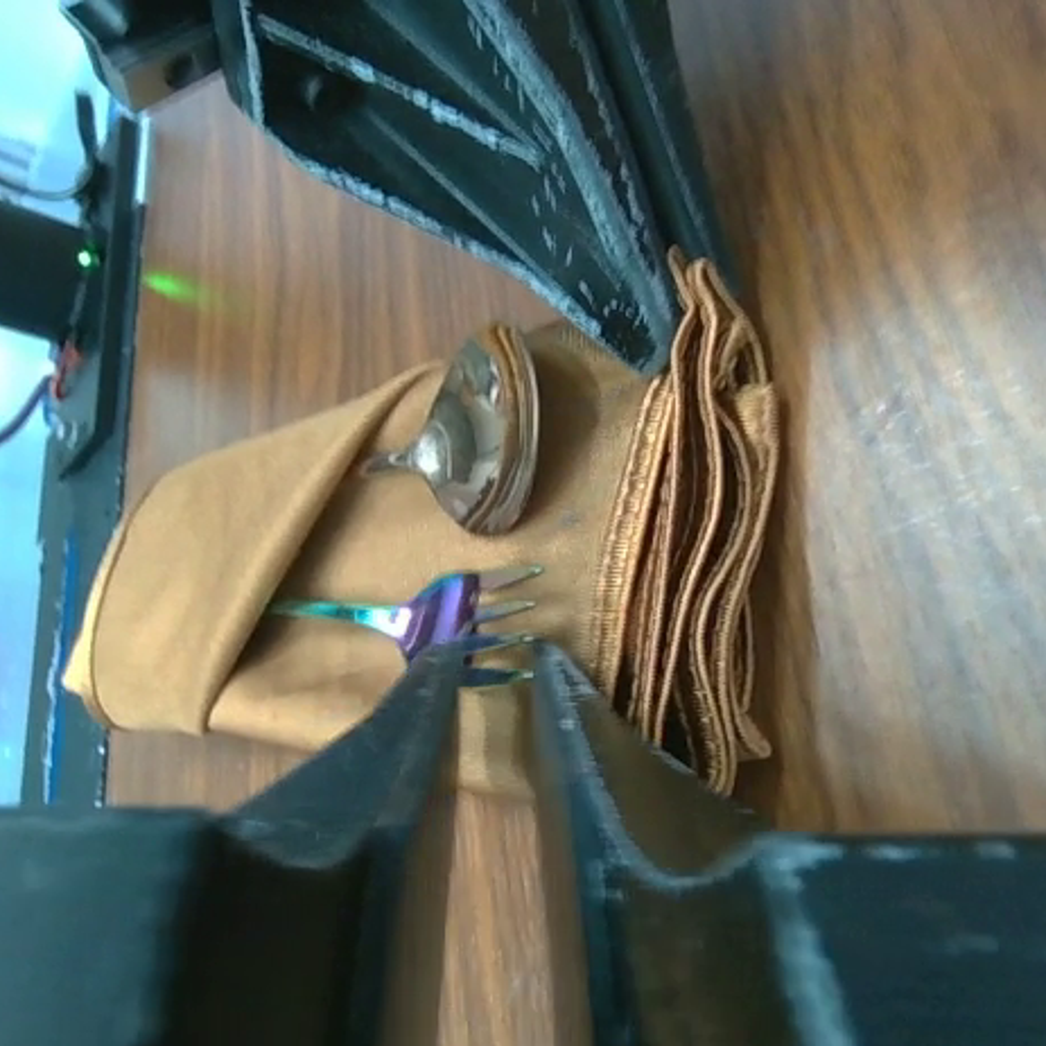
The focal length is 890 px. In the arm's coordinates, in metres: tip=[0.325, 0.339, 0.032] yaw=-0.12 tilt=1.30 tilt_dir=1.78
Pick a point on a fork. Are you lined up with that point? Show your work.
Fork: pixel (443, 615)
Where the gripper would land if it went straight down: (502, 664)
Gap right in the picture ≈ -0.020 m
Gap up in the picture ≈ 0.012 m
Picture right, in the arm's axes = (cos(yaw), sin(yaw)) = (cos(-0.12), sin(-0.12)) = (0.993, -0.120)
Picture up, in the arm's axes = (-sin(yaw), cos(yaw)) = (0.120, 0.993)
Move = gap right * picture right + gap up * picture up = -0.020 * (0.993, -0.120) + 0.012 * (0.120, 0.993) = (-0.018, 0.014) m
Target = tip + move = (0.325, 0.339) + (-0.018, 0.014) = (0.307, 0.353) m
Distance to move = sqrt((-0.018)^2 + 0.014^2) = 0.023 m
Lined up (within 0.02 m)? 0.023 >= 0.02, so no
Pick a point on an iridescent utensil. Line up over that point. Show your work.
Iridescent utensil: pixel (473, 450)
Where the gripper would land if it went straight down: (502, 664)
Gap right in the picture ≈ -0.004 m
Gap up in the picture ≈ 0.040 m
Picture right, in the arm's axes = (cos(yaw), sin(yaw)) = (cos(-0.12), sin(-0.12)) = (0.993, -0.120)
Picture up, in the arm's axes = (-sin(yaw), cos(yaw)) = (0.120, 0.993)
Move = gap right * picture right + gap up * picture up = -0.004 * (0.993, -0.120) + 0.040 * (0.120, 0.993) = (0.001, 0.040) m
Target = tip + move = (0.325, 0.339) + (0.001, 0.040) = (0.326, 0.379) m
Distance to move = sqrt(0.001^2 + 0.040^2) = 0.040 m
Lined up before the move (within 0.02 m)? 0.040 >= 0.02, so no
